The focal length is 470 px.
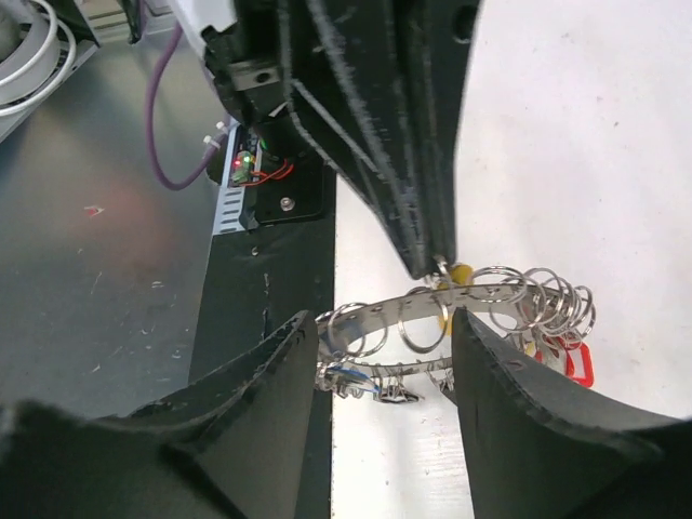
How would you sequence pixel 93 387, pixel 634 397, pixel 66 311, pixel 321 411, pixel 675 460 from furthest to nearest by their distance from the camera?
1. pixel 66 311
2. pixel 93 387
3. pixel 321 411
4. pixel 634 397
5. pixel 675 460

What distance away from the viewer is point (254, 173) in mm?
502

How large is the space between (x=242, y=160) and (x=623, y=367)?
0.416m

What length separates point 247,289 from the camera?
0.438 meters

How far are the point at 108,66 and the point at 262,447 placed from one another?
719 mm

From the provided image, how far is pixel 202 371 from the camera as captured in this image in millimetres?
410

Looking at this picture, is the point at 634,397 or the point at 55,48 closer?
the point at 634,397

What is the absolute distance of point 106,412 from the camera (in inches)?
16.43

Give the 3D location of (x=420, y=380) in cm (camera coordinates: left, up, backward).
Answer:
(-5.8, -9.3, -35.6)

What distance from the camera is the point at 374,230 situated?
1.418ft

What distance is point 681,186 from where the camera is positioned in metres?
0.374

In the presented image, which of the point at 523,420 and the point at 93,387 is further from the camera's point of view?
the point at 93,387

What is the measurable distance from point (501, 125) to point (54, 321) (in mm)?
479

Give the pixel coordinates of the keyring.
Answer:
(415,303)

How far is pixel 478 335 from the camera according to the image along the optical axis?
0.113 metres

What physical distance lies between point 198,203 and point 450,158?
1.348 feet

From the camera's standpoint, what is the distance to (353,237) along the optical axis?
1.428ft

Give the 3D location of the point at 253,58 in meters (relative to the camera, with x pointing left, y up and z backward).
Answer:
(0.072, 0.158, -0.375)
